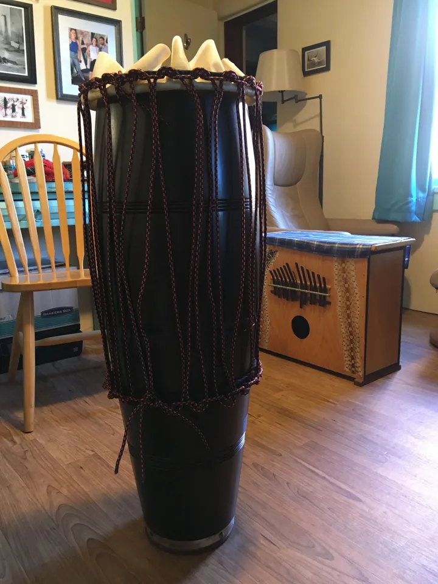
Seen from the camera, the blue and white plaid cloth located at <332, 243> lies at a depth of 1.9 meters.
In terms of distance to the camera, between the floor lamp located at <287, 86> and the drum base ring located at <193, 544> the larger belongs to the floor lamp.
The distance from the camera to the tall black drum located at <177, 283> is 1.1 meters.
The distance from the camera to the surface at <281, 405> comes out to 1.8 meters.
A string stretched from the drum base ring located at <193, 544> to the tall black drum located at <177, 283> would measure 0.5 meters.
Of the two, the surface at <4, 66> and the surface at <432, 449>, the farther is the surface at <4, 66>.
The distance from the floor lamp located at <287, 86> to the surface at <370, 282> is 1.4 meters.
